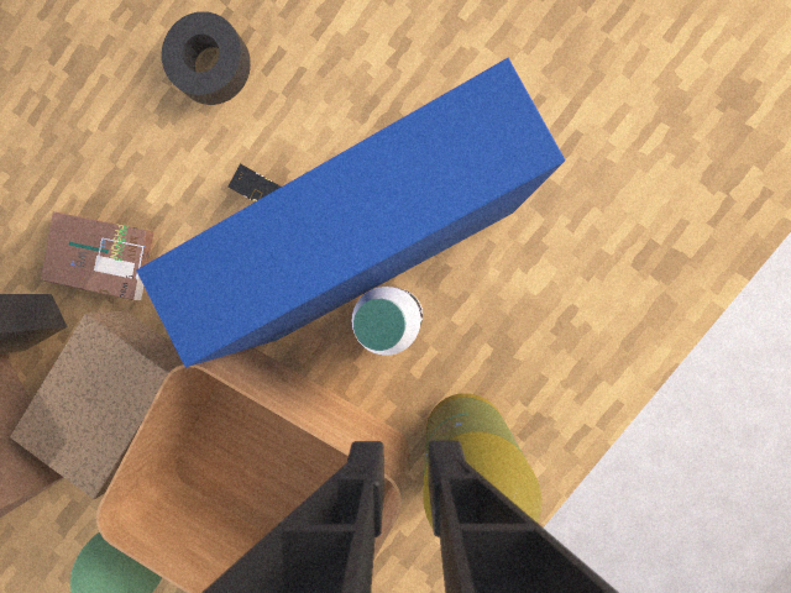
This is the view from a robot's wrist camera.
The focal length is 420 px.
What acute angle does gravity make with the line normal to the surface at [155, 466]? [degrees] ~90°
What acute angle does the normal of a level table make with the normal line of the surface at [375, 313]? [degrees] ~0°
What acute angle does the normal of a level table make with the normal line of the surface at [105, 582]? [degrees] ~24°
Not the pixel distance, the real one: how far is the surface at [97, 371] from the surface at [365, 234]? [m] ~0.26 m
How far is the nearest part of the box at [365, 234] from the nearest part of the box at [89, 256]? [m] ~0.09 m
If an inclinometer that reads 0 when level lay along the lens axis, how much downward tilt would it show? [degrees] ~85°
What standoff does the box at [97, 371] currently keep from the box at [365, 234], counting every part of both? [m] ~0.07 m
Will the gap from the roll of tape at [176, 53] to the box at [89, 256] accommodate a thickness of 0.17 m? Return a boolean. False
